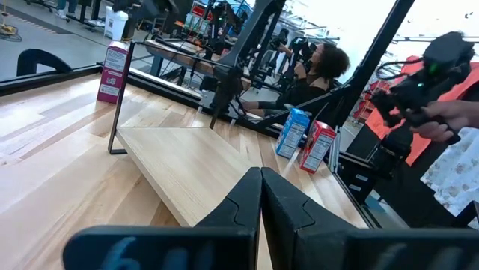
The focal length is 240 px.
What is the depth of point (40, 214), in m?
0.253
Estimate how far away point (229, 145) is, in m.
0.485
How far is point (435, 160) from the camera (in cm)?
254.3
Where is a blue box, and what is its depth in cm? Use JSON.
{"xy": [296, 123], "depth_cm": 63.9}
